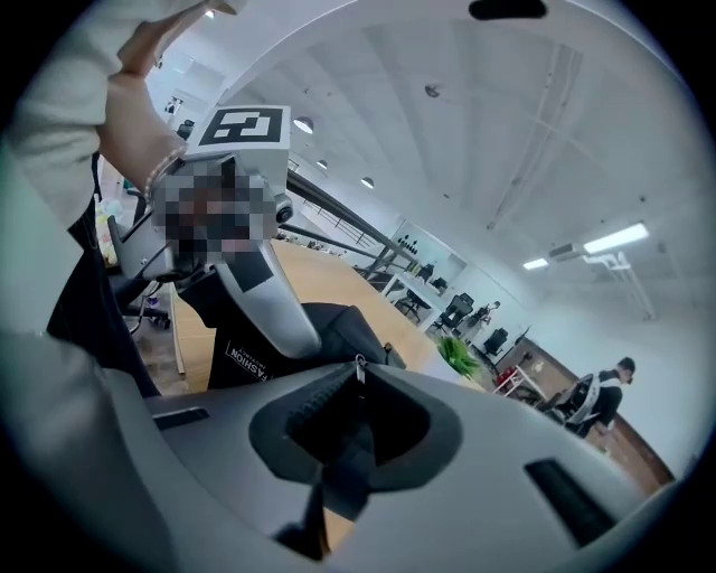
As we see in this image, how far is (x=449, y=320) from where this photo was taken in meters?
3.462

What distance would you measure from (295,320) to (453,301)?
12.917 feet

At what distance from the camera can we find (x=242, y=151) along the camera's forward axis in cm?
9.5

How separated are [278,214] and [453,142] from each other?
413.4 centimetres

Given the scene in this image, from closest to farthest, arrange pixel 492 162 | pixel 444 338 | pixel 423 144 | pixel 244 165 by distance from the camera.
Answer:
pixel 244 165
pixel 444 338
pixel 492 162
pixel 423 144

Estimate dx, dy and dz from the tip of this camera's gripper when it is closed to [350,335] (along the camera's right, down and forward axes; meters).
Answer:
(0.000, -0.012, 0.024)

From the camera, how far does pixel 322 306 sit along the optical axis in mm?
138

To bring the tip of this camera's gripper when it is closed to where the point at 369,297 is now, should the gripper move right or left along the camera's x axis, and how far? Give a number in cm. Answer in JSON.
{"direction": "right", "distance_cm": 5.1}

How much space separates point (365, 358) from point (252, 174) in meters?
0.174

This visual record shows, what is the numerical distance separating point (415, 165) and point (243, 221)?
5.516 metres

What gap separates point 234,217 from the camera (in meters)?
0.094

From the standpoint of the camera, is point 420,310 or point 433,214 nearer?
point 420,310

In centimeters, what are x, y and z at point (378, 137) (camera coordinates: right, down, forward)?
(52.0, -398.1, 374.1)

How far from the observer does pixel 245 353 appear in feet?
0.364

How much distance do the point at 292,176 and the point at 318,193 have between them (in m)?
0.158

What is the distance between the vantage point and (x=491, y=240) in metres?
4.487

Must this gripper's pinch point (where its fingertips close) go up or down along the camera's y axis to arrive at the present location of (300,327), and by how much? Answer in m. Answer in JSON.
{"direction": "up", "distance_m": 0.023}

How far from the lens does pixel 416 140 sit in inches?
124.32

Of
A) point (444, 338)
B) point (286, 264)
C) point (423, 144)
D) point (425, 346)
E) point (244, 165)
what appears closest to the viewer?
point (244, 165)

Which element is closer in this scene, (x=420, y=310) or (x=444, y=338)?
(x=444, y=338)

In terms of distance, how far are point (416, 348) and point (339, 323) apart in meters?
0.525

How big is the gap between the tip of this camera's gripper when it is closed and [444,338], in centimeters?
37.7

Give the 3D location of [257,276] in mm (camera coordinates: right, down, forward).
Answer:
(-65, -4, 99)

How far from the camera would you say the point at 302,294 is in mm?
431

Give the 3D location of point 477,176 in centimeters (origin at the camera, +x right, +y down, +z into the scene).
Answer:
(261.5, -238.5, 294.0)

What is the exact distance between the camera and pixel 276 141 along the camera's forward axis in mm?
103

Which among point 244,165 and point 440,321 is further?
point 440,321
